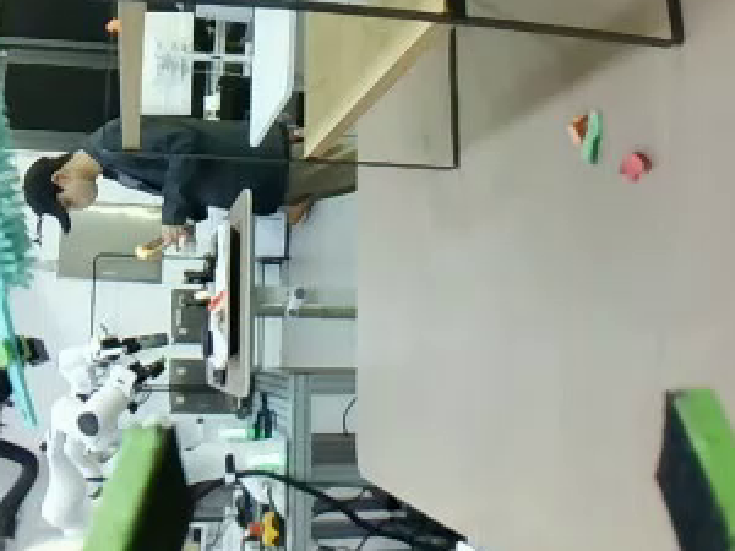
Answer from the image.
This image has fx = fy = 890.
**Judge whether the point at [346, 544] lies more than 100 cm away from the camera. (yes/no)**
yes

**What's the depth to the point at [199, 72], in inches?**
~199.5 in

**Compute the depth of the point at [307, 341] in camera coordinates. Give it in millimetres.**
~3230 mm

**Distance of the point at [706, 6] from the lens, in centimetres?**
~50.0 cm

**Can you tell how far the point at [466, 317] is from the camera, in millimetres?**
~868 mm

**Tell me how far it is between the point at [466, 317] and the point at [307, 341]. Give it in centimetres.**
~239.1 cm

